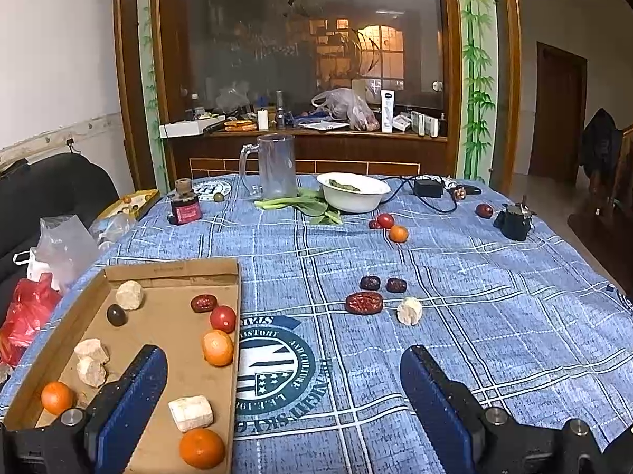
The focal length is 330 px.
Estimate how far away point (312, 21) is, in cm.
106.3
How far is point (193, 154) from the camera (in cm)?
134.6
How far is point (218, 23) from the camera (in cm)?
116.4
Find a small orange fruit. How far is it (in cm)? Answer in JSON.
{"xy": [201, 446], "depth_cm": 20.0}
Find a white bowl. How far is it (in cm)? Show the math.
Position in the image: (366, 199)
Endpoints: (322, 189), (382, 197)
Size in the image = sqrt((382 - 322)^2 + (197 - 189)^2) = 61 px
Physical size ≈ 11.8 cm
Depth = focal length * physical size / size in the image = 330 * 11.8 / 61 = 63.8 cm
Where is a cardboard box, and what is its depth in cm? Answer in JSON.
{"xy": [167, 322], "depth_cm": 36.1}
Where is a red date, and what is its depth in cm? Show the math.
Position in the image: (366, 301)
Endpoints: (345, 303), (383, 303)
Size in the image = 383 - 345 = 38 px
Physical size ≈ 4.4 cm
Depth = focal length * physical size / size in the image = 330 * 4.4 / 38 = 38.2 cm
